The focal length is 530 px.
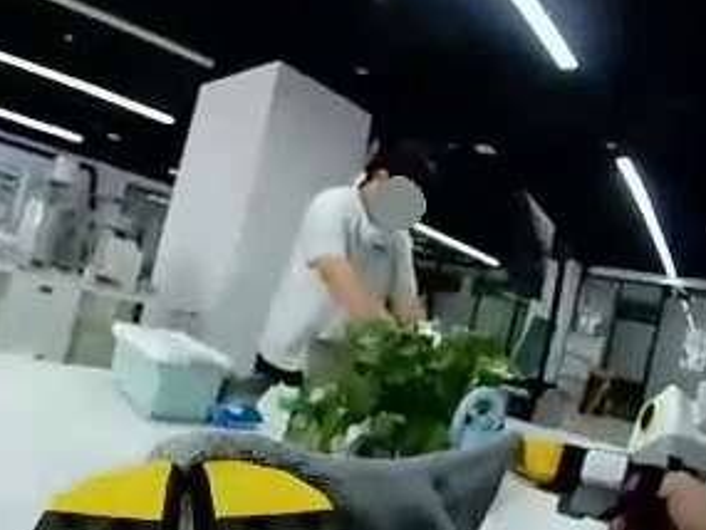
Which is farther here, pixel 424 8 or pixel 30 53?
pixel 30 53

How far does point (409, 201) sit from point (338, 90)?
267.1cm

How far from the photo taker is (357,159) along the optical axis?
420.9 centimetres

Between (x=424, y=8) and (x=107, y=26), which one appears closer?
(x=424, y=8)

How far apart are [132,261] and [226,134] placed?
1.23m

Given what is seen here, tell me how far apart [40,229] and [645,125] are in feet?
14.48

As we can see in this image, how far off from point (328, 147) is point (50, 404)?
11.198ft

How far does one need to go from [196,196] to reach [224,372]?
315.4cm

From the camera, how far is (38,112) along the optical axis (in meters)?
5.04

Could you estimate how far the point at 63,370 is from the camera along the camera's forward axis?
979 millimetres

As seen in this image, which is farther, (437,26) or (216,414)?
(437,26)

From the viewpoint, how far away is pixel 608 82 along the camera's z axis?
305.6cm

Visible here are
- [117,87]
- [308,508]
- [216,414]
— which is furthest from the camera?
[117,87]

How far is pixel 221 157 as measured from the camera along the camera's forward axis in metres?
3.78

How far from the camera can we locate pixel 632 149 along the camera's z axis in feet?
12.54

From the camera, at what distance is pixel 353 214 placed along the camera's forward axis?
1.69m

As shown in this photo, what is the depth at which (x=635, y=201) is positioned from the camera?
15.660ft

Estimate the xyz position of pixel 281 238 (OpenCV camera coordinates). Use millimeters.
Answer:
(-511, -184, 3705)

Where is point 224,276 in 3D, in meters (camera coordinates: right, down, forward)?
(-0.857, 0.077, 3.432)

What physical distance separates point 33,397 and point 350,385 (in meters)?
0.55

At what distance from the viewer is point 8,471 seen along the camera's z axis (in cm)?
48.5

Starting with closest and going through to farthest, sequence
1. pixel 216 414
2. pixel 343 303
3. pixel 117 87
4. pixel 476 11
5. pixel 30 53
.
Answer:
1. pixel 216 414
2. pixel 343 303
3. pixel 476 11
4. pixel 30 53
5. pixel 117 87

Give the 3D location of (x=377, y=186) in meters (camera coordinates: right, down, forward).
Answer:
(0.083, -0.247, 1.688)
